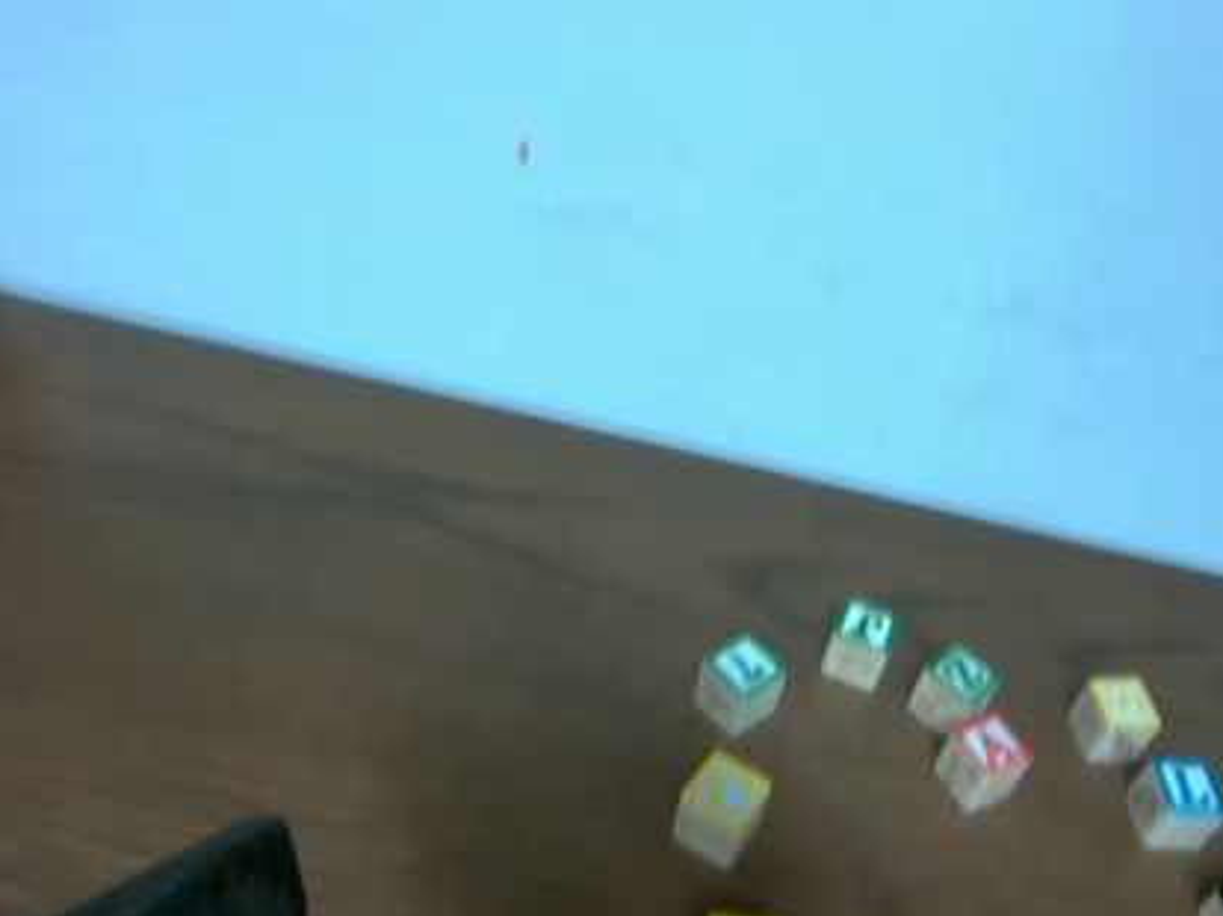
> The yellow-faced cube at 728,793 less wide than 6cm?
Yes
